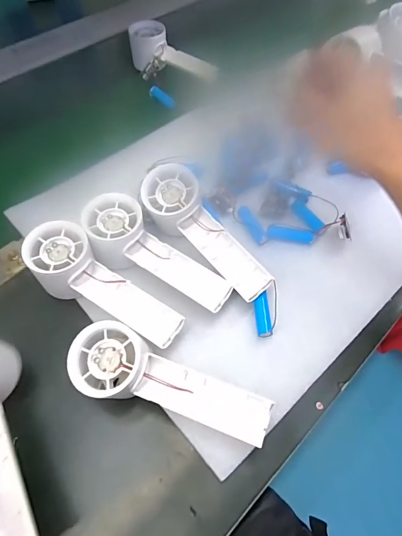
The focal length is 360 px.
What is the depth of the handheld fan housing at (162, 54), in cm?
59.4
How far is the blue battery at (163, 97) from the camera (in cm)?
56.4
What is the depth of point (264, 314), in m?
0.34
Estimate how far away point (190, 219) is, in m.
0.34
